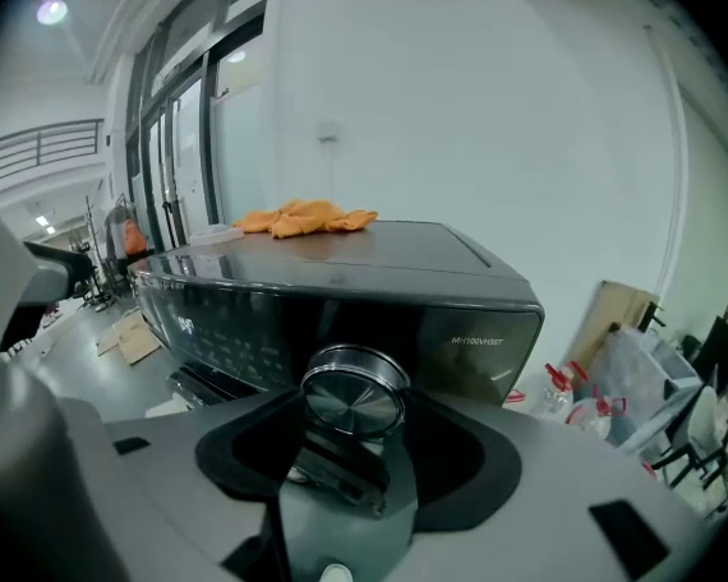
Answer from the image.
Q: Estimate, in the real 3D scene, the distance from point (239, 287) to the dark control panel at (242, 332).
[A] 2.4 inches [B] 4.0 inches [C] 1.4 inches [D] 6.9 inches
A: C
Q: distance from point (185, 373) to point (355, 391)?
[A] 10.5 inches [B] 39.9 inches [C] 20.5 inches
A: A
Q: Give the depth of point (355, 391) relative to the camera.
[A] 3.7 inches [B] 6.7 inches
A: A
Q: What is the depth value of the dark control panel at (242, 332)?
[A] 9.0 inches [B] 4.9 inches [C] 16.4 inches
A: B
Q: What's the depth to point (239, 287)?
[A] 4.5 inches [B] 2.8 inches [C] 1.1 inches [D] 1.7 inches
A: A
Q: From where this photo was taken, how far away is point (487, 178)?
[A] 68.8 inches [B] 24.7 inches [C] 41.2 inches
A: B
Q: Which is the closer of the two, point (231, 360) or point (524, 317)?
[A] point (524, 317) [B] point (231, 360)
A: A
